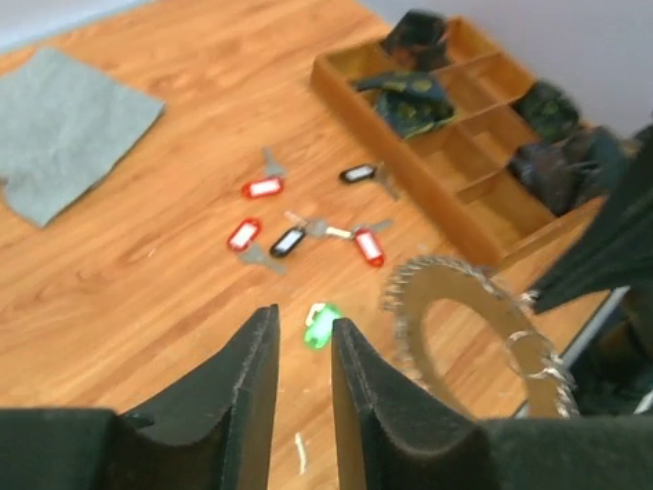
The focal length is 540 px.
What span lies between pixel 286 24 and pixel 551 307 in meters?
0.659

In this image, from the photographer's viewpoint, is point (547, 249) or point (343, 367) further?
point (547, 249)

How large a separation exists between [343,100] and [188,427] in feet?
2.092

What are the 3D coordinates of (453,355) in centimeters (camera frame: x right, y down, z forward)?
(12.4, 10.8, 53.1)

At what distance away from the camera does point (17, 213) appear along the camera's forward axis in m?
0.526

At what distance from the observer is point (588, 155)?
62.7 centimetres

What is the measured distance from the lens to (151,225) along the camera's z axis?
0.551m

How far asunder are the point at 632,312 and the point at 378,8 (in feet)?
2.151

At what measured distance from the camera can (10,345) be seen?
45.4 cm

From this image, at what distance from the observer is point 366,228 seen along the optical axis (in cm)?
59.7

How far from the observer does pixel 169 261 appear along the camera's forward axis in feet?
1.743

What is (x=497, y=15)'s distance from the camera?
0.776m

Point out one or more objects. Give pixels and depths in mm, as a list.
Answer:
- green-tagged key (320,323): 518 mm
- compartmented wooden tray (405,162): 622 mm
- tiny silver keys (287,242): 563 mm

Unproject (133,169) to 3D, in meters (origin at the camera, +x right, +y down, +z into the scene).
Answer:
(-0.214, -0.084, 0.588)

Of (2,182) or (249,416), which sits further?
(2,182)

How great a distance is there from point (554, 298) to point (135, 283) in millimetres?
385

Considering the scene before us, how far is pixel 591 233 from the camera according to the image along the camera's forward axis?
0.796ft

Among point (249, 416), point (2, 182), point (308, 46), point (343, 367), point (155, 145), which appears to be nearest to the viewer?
point (249, 416)
